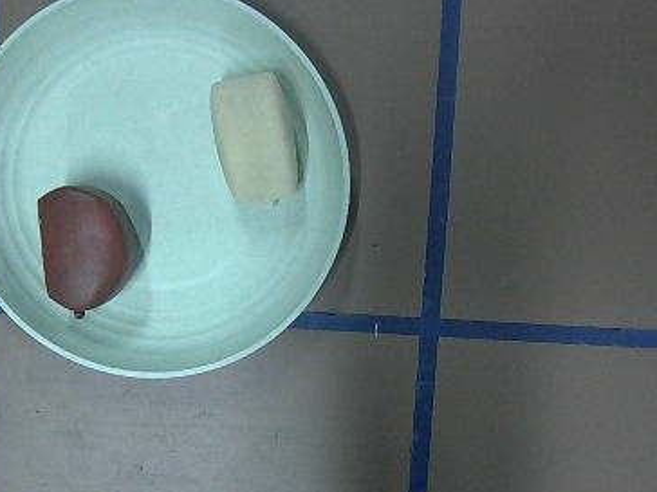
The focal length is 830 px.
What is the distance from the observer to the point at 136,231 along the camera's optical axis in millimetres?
445

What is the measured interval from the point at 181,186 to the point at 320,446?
16.0 cm

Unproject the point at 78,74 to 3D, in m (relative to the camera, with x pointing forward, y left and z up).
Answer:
(0.439, 0.132, 0.090)

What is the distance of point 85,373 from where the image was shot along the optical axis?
451 mm

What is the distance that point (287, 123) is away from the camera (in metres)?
0.412

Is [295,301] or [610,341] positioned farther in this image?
[610,341]

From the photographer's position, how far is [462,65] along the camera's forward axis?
0.446 meters

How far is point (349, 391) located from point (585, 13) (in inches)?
9.33

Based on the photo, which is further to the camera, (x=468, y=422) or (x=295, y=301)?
(x=468, y=422)

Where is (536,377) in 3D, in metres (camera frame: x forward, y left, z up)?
(0.456, -0.113, -0.072)

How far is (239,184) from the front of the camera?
414 millimetres

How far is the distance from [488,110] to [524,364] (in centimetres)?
13.9

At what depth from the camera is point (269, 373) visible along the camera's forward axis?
0.453 m

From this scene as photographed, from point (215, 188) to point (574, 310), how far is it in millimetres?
204

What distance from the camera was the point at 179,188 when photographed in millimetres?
444

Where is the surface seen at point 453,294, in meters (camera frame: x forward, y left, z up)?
(0.453, -0.068, -0.026)

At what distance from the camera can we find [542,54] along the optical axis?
0.447 meters

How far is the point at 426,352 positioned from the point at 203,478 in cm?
14.2

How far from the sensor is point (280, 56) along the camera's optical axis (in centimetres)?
42.8

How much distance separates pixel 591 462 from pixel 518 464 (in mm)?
40
